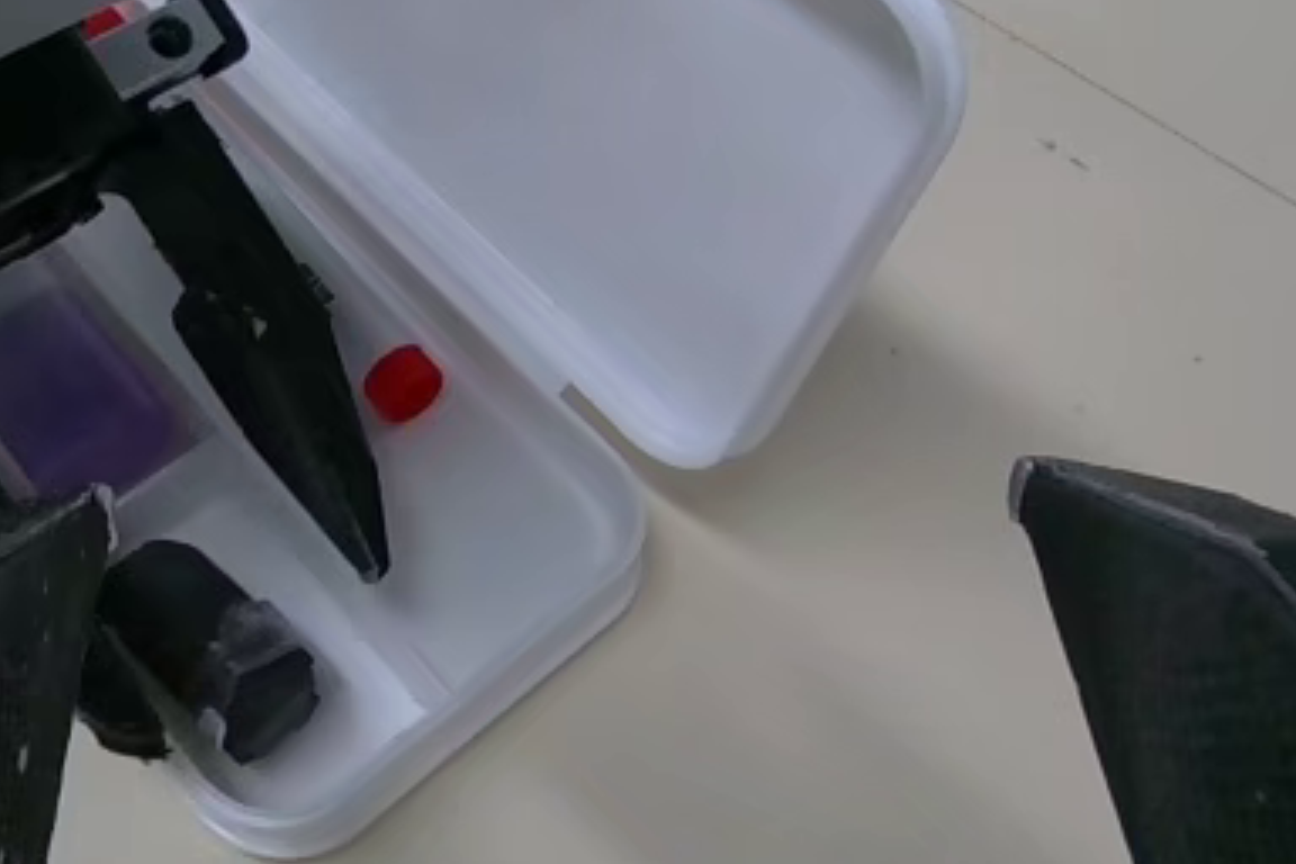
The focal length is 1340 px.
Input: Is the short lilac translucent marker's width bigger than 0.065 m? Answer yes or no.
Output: No.
